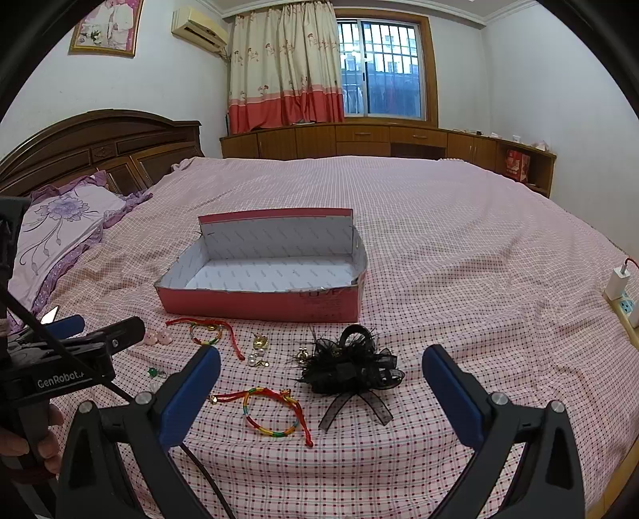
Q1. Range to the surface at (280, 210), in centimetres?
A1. Approx. 37.5 cm.

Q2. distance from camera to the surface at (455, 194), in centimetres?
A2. Approx. 65.7 cm.

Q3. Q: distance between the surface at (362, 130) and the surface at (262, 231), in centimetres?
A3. Approx. 209.5 cm.

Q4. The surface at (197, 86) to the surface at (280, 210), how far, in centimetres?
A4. Approx. 215.4 cm.

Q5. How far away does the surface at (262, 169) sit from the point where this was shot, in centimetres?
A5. Approx. 112.0 cm.

